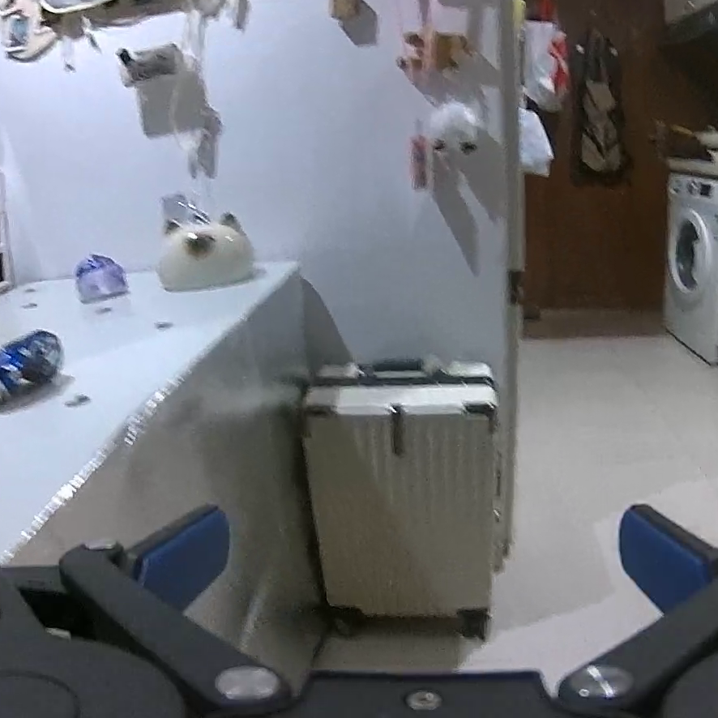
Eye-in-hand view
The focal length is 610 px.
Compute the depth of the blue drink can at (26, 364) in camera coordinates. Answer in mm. About 532mm
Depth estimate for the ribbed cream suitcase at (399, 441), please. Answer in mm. About 1031mm
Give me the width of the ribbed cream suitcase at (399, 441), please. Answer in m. About 0.334m
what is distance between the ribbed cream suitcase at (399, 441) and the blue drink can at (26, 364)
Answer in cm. About 63.6cm
